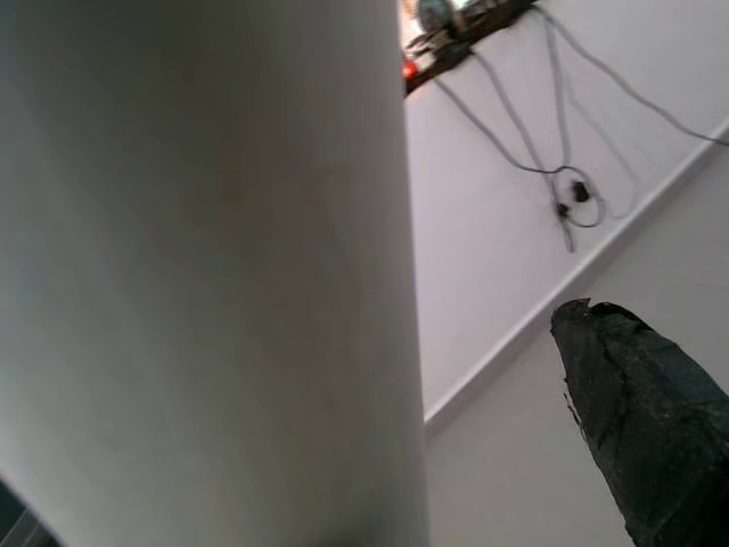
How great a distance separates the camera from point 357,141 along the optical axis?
0.218ft

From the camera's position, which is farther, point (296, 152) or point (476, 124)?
point (476, 124)

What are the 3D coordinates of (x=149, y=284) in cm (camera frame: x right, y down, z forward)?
(-2.7, 0.2, 5.9)

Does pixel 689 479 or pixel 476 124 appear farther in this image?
pixel 476 124

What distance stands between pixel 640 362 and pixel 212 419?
67 mm

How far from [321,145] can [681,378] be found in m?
0.063

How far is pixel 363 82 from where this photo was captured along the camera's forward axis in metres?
0.066

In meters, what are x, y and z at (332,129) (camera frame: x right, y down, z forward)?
(-0.004, -0.019, 0.063)

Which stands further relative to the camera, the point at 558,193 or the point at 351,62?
the point at 558,193

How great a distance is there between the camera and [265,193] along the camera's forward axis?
0.195 ft

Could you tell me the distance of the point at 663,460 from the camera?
2.62 inches

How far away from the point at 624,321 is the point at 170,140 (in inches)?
3.18

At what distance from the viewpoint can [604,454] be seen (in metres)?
0.077

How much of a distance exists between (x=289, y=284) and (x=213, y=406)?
0.021m

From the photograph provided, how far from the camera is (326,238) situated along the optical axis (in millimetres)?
66

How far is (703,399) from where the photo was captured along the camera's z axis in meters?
0.065

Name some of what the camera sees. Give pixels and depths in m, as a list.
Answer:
- leg (206, 262): 0.060 m

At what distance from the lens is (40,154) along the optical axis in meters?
0.053
